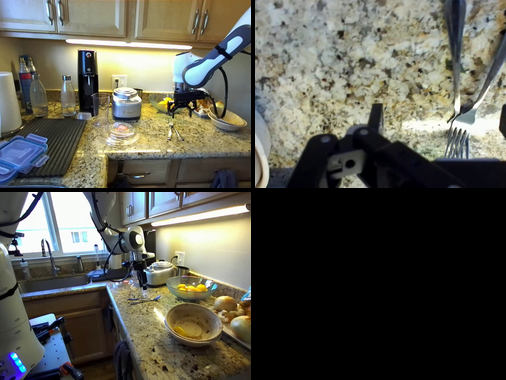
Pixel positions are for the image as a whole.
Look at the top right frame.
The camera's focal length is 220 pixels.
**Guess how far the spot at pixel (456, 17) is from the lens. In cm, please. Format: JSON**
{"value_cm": 21.1}

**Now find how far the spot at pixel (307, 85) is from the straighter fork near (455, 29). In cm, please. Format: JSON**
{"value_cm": 20.3}

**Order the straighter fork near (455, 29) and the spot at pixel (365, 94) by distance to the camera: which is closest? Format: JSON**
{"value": "straighter fork near (455, 29)"}

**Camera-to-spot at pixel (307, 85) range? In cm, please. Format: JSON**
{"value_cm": 30.4}

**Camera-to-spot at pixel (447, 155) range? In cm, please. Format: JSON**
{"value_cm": 29.1}

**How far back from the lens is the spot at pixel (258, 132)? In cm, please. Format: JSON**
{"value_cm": 30.0}

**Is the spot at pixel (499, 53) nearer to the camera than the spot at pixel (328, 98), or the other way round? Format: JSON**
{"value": "spot at pixel (499, 53)"}

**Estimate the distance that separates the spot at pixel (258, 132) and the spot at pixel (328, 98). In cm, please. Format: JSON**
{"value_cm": 9.8}

